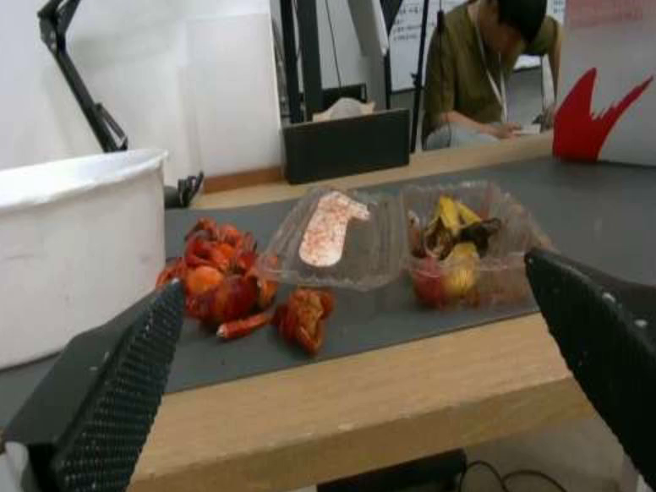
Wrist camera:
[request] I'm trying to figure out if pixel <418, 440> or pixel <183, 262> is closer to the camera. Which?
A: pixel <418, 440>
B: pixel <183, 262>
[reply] A
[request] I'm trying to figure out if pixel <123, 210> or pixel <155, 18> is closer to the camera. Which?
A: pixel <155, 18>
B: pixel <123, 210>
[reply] B
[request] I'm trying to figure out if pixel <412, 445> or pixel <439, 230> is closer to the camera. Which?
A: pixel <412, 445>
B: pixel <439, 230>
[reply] A
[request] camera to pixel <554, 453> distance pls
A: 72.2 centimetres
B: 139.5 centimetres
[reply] B
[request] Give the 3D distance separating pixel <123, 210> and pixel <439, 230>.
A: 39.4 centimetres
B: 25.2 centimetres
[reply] B
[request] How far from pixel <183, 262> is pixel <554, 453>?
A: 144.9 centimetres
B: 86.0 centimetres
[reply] A
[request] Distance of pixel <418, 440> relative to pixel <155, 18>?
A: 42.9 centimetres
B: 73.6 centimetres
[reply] B
